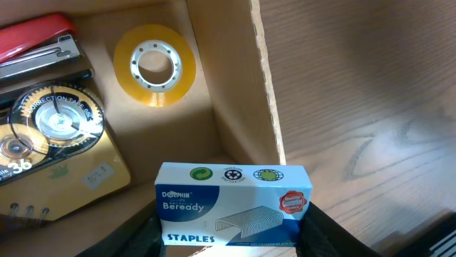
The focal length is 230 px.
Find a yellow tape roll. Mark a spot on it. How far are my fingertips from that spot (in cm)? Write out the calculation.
Where the fingertips would meet: pixel (227, 210), depth ≈ 9.5 cm
Yellow tape roll: pixel (149, 38), depth ≈ 15.7 cm
Forward = object depth − fingertip depth = 15.7 − 9.5 = 6.2 cm
Right of the fingertips ≈ -5.4 cm
Down from the fingertips ≈ -9.6 cm
Total distance = √(forward² + right² + down²) = √(6.2² + (-5.4)² + (-9.6)²) = 12.6 cm
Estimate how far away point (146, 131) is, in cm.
18.3
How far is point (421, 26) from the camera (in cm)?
26.8
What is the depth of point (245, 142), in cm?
15.0
